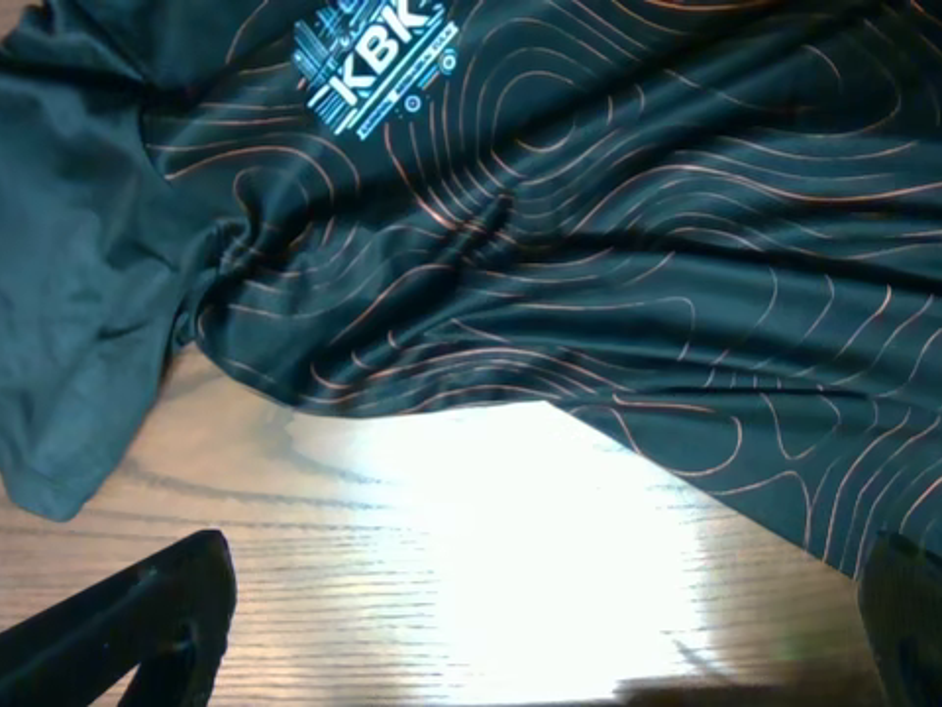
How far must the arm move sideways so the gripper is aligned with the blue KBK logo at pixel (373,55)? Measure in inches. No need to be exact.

Left 3 inches.

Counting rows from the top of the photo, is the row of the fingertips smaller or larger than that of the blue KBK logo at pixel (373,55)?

Larger.

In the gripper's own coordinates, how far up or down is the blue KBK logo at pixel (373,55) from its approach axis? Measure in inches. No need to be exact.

Up 3 inches.

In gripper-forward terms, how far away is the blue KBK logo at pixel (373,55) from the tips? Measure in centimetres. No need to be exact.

Approx. 22 centimetres.

